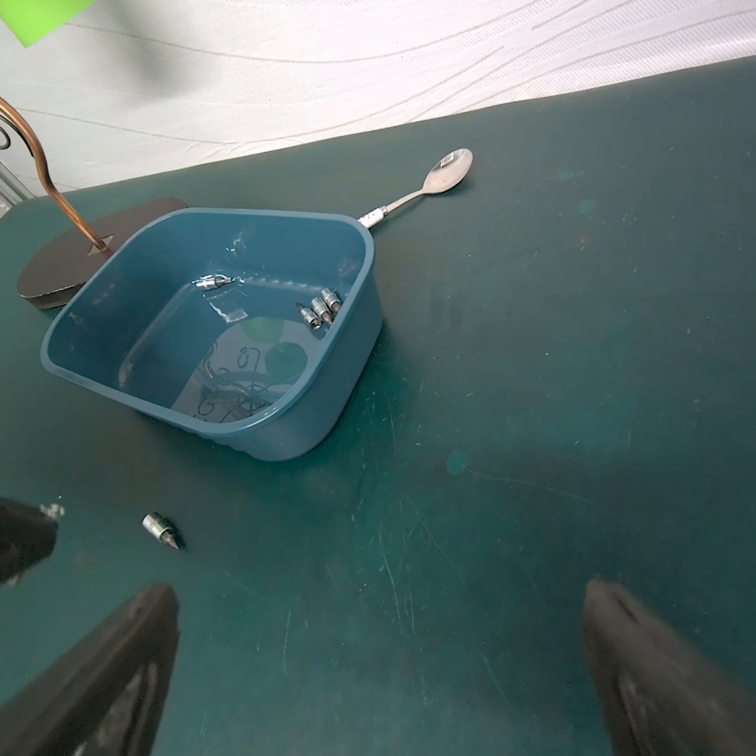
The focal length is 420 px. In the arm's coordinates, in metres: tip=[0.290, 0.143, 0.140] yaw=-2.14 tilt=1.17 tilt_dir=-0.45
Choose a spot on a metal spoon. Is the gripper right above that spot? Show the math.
Metal spoon: pixel (450, 169)
Spot straight below the gripper: (445, 682)
Error right in the picture ≈ 0.050 m
Error up in the picture ≈ 0.368 m
Picture right, in the arm's axes = (cos(yaw), sin(yaw)) = (cos(-2.14), sin(-2.14)) = (-0.539, -0.842)
Picture up, in the arm's axes = (-sin(yaw), cos(yaw)) = (0.842, -0.539)
Move = error right × picture right + error up × picture up = 0.050 × (-0.539, -0.842) + 0.368 × (0.842, -0.539) = (0.283, -0.240) m
New position = tip + move = (0.290, 0.143) + (0.283, -0.240) = (0.573, -0.097) m
Length of the move = √(0.283² + (-0.240)²) = 0.371 m
Lined up (within 0.02 m)? 0.371 ≥ 0.02, so no
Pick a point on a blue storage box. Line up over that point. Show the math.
Blue storage box: pixel (215, 360)
Spot straight below the gripper: (445, 682)
Error right in the picture ≈ -0.164 m
Error up in the picture ≈ 0.208 m
Picture right, in the arm's axes = (cos(yaw), sin(yaw)) = (cos(-2.14), sin(-2.14)) = (-0.539, -0.842)
Picture up, in the arm's axes = (-sin(yaw), cos(yaw)) = (0.842, -0.539)
Move = error right × picture right + error up × picture up = -0.164 × (-0.539, -0.842) + 0.208 × (0.842, -0.539) = (0.264, 0.026) m
New position = tip + move = (0.290, 0.143) + (0.264, 0.026) = (0.554, 0.169) m
Length of the move = √(0.264² + 0.026²) = 0.265 m
Lined up to begin with (within 0.02 m)? 0.265 ≥ 0.02, so no
